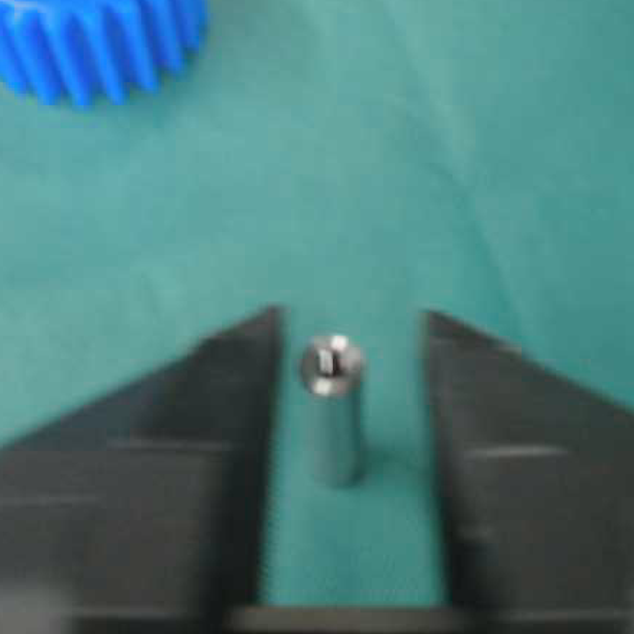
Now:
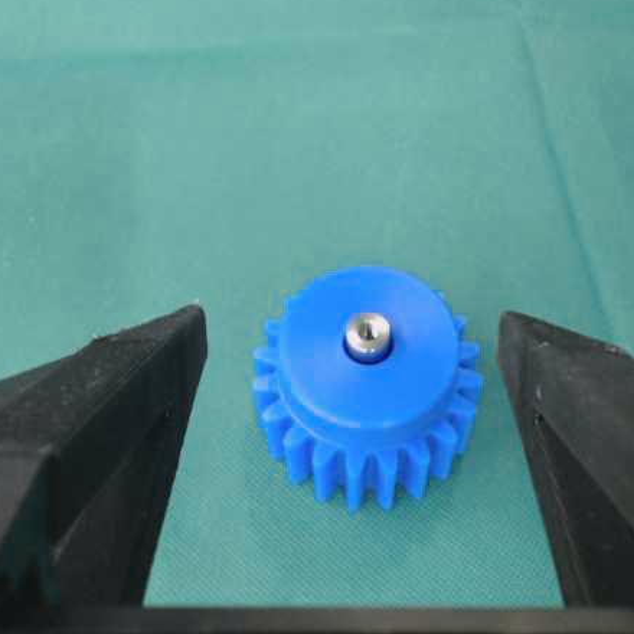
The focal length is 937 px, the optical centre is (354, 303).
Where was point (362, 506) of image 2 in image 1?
[93, 103]
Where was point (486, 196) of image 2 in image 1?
out of view
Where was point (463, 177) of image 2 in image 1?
out of view
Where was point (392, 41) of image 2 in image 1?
out of view
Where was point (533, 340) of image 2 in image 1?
on the gripper
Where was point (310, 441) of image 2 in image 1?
[7, 8]
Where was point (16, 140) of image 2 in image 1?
out of view
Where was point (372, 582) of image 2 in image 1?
[106, 165]
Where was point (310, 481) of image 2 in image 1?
[35, 89]
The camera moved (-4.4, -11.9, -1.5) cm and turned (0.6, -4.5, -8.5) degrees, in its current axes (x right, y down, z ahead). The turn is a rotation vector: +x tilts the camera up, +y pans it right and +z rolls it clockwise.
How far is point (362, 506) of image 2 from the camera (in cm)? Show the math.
In image 1: (93, 103)
Lens distortion: small
Corrected for the turn = (93, 103) rotated by (-0.6, 4.5, 8.5) degrees = (202, 86)
Disparity in y = 86 - 506 = -420 px
Pixels from centre = 86 - 303 = -217 px
Depth = (focal length * move down - pixels from centre * move ahead) / disparity = (937 * (-11.9) - (-217) * (-1.5)) / (-420) = (-11150.3 - 325.5) / (-420) = -11475.8 / (-420) = 27.3 cm
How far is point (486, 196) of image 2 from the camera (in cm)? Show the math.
In image 1: out of view, so can't triangulate
Depth by eye: about 33.1 cm
